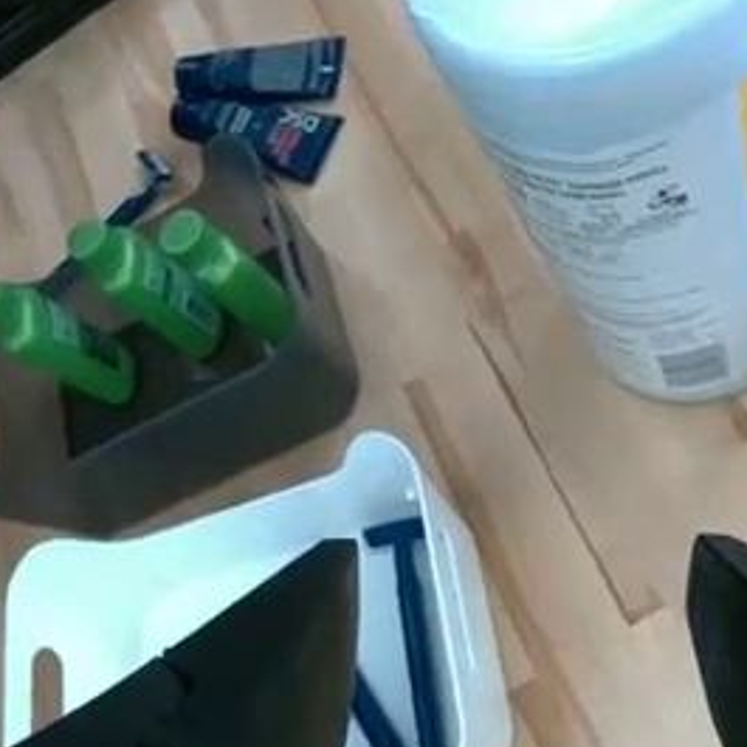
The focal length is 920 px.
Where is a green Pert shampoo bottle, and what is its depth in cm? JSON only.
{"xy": [136, 277], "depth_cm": 43.7}
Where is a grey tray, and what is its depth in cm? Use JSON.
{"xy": [85, 466], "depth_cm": 40.3}
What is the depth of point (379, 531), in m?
0.412
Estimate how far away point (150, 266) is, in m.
0.446
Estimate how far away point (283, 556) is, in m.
0.430
